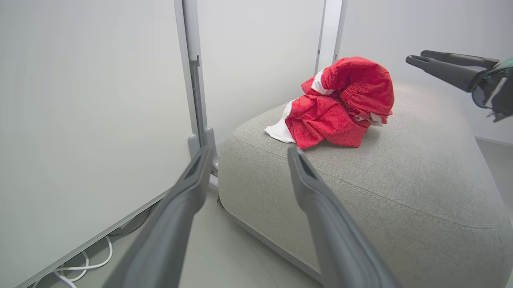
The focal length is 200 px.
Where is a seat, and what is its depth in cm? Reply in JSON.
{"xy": [380, 180], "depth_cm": 31.6}
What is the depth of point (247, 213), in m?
0.491
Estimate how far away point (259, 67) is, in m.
0.919
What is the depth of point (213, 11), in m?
0.633
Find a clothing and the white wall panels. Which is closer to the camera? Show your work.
Clothing: at (341, 104), depth ≈ 38.8 cm
White wall panels: at (80, 120), depth ≈ 42.7 cm
Comparison: 38.8 < 42.7
Closer to the camera: clothing
